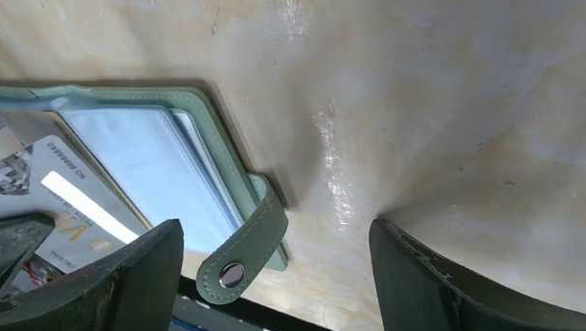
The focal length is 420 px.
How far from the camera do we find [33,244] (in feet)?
0.665

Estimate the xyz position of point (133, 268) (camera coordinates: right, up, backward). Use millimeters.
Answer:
(-38, -24, -97)

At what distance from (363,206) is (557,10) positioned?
84 millimetres

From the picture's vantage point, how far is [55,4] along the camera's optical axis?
0.144 m

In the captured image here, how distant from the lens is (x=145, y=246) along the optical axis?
0.111 meters

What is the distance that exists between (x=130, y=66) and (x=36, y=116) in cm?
7.6

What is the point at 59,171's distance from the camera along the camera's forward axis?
18.7 cm

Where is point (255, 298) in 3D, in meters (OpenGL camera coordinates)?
(-0.024, -0.084, -0.260)

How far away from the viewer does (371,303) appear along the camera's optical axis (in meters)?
0.194

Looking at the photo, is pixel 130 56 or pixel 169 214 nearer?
pixel 130 56

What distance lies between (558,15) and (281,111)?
7.6cm

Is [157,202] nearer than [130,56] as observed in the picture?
No

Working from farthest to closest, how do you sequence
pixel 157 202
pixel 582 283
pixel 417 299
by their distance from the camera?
pixel 157 202
pixel 582 283
pixel 417 299

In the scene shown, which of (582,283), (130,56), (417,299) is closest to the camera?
(417,299)

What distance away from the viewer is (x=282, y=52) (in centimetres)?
11.4

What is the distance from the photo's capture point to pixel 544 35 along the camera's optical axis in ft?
0.271

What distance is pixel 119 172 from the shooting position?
19.1 centimetres

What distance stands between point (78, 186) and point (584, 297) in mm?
207

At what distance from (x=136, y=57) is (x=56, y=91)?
5.8cm

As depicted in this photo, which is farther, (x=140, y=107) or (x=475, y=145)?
(x=140, y=107)

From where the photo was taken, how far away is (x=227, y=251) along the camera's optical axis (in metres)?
0.141

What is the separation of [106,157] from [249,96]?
8.8cm

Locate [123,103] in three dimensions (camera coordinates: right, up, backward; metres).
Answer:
(-0.064, 0.023, -0.156)
